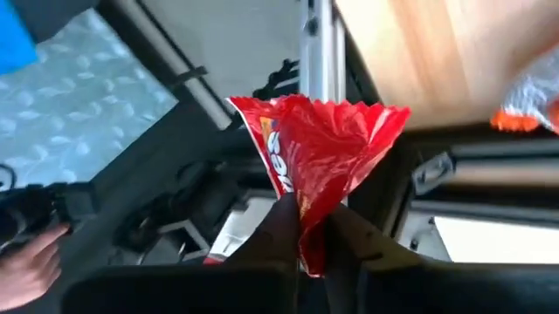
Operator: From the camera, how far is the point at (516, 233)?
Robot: 19.5 centimeters
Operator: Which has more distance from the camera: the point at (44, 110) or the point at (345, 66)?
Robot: the point at (44, 110)
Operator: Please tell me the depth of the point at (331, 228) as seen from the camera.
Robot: 8.0 centimeters
